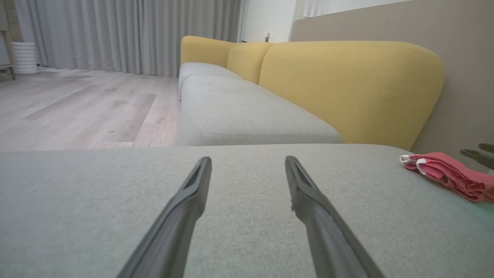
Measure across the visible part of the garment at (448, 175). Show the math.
Real span ~ 5.3 cm
Endpoints: (444, 186), (455, 159)
Span in the image = sqrt((455 - 444)**2 + (186 - 159)**2) = 29 px
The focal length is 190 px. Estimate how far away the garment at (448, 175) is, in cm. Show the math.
Depth = focal length * real span / span in the image = 190 * 5.3 / 29 = 34.7 cm
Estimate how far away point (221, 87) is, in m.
0.961
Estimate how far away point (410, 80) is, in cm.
59.2
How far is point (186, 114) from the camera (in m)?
0.723
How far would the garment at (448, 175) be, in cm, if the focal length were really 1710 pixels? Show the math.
Depth = focal length * real span / span in the image = 1710 * 5.3 / 29 = 312.5 cm
